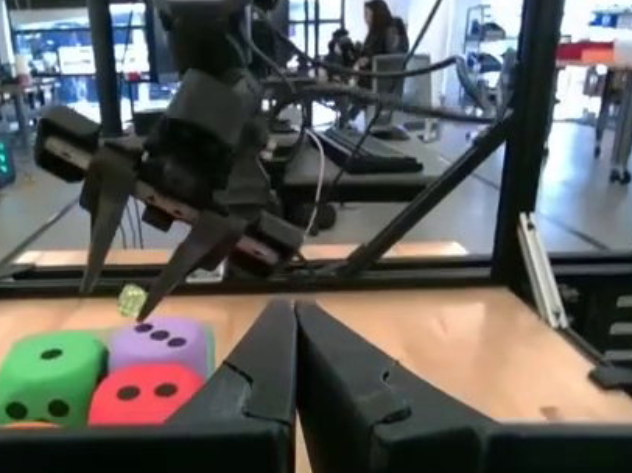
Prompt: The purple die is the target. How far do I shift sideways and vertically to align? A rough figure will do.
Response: Left: 79 millimeters, down: 184 millimeters.

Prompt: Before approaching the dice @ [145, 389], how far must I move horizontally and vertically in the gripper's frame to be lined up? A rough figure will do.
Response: Left: 84 millimeters, down: 180 millimeters.

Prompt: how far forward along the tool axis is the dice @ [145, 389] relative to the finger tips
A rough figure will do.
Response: 209 millimeters.

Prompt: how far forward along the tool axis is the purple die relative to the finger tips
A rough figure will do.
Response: 282 millimeters.

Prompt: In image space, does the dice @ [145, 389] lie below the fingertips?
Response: Yes.

